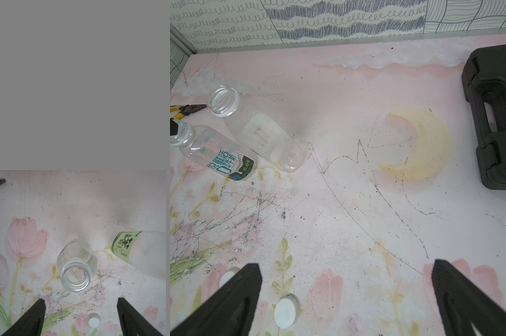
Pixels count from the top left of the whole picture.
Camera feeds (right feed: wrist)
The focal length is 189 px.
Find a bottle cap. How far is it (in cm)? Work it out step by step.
Position in the image: (284, 314)
Opposite edges: (278, 302), (295, 320)
Size in the image = √((295 - 278)² + (320 - 302)²) = 25 px
Physical size ≈ 4.0 cm
Distance from the camera = focal length × physical size / size in the image = 189 × 4.0 / 25 = 30.2 cm
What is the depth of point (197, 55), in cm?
65.7
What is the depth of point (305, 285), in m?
0.33
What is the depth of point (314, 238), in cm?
35.1
